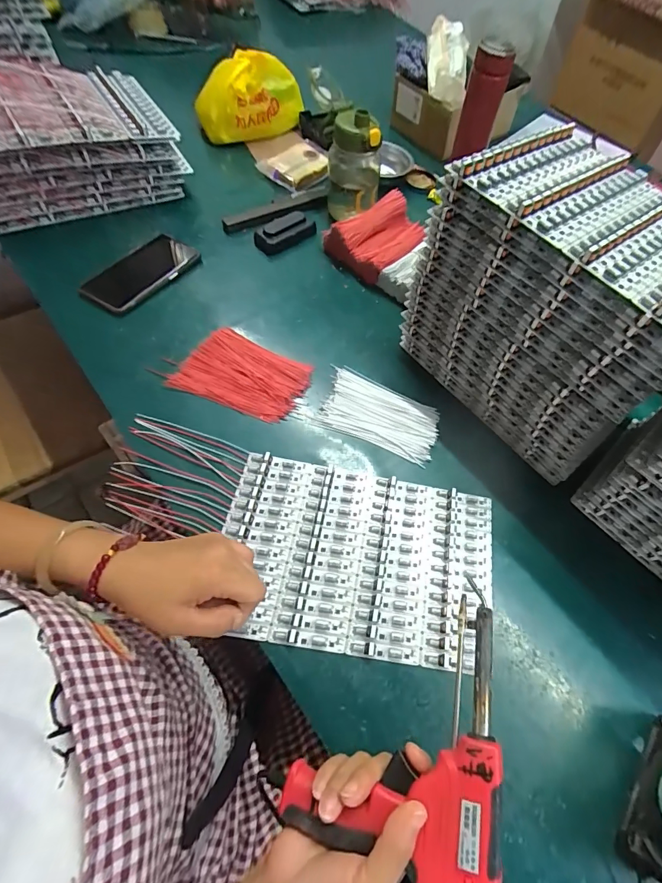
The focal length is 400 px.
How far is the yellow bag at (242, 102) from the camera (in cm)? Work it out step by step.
Endpoints: (194, 104), (303, 104)
True size ~ 21.4 cm
Size in the image = 303 - 194 = 109 px
Depth = focal length * true size / size in the image = 400 * 21.4 / 109 = 78.5 cm
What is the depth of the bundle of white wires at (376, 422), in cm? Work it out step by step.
Endpoints: (328, 394), (437, 440)
True size ~ 15.8 cm
Size in the image = sqrt((437 - 328)**2 + (440 - 394)**2) = 118 px
Depth = focal length * true size / size in the image = 400 * 15.8 / 118 = 53.6 cm
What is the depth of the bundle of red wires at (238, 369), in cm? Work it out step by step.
Endpoints: (189, 353), (303, 393)
True size ~ 16.2 cm
Size in the image = sqrt((303 - 189)**2 + (393 - 353)**2) = 121 px
Depth = focal length * true size / size in the image = 400 * 16.2 / 121 = 53.6 cm
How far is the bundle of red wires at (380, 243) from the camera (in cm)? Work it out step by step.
Endpoints: (331, 259), (402, 194)
True size ~ 16.5 cm
Size in the image = sqrt((402 - 331)**2 + (259 - 194)**2) = 96 px
Depth = focal length * true size / size in the image = 400 * 16.5 / 96 = 68.8 cm
